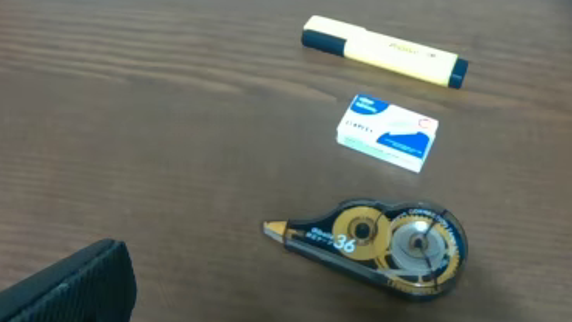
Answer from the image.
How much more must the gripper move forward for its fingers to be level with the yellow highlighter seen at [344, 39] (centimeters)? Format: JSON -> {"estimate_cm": 25.8}
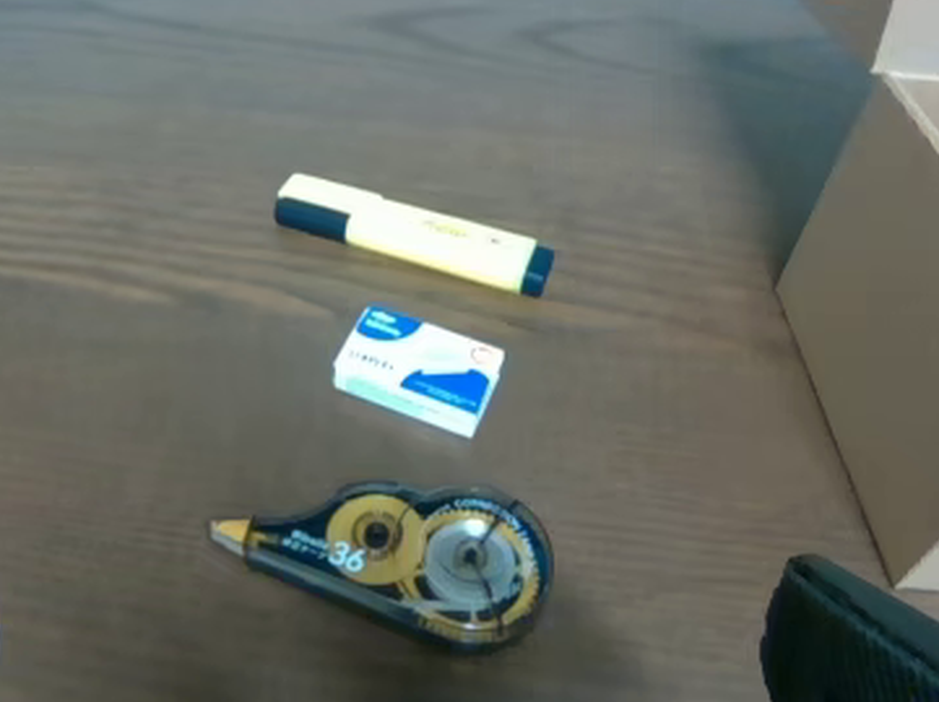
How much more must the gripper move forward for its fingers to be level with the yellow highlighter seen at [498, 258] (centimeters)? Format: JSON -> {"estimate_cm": 23.9}
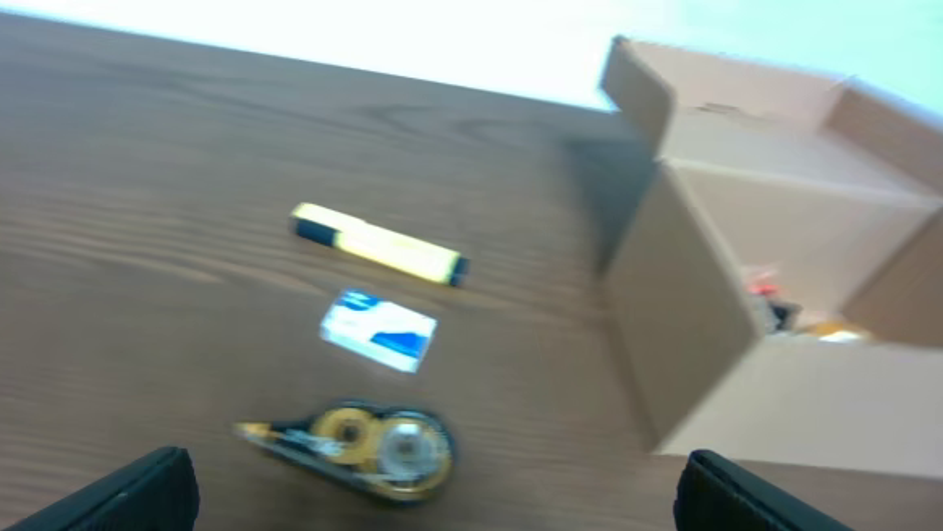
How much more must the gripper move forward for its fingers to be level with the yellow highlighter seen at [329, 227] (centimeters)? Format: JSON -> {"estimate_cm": 25.5}
